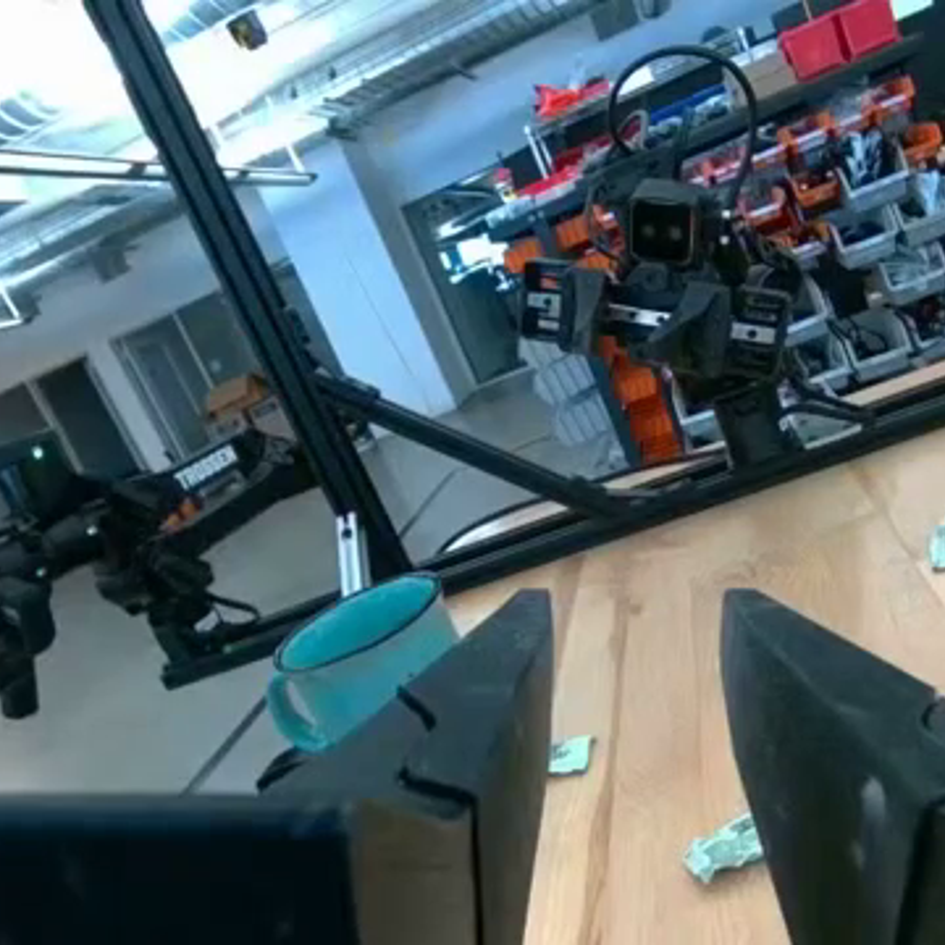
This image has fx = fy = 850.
- left or right of the gripper, the sachet at [728, 846]?
- Confirmed: right.
- How big a vertical shift, in the gripper frame, aims the gripper at the sachet at [728, 846]? A rough figure will do.
- Move 21 cm down.
- Could you estimate how far the sachet at [728, 846] is from the camera? A rough figure will do.
- Around 35 cm.
